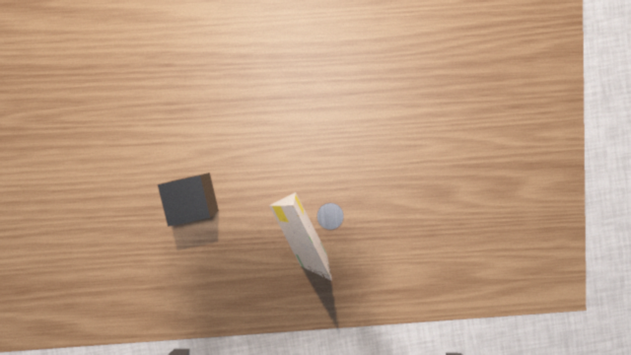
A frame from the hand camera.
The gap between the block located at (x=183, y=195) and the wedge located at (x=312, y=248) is 4cm.
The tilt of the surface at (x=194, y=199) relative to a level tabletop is 0 degrees.
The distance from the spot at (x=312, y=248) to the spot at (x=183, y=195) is 11cm.
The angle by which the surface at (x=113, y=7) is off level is 0 degrees.
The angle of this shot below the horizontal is 85 degrees.
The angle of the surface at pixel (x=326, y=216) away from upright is 90 degrees.
